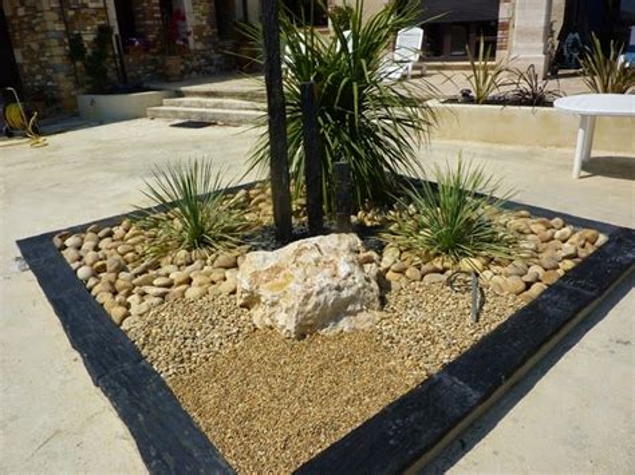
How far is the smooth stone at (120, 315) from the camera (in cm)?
207.8
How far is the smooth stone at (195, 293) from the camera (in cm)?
221.5
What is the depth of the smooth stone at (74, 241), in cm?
278.5
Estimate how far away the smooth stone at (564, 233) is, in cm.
255.2
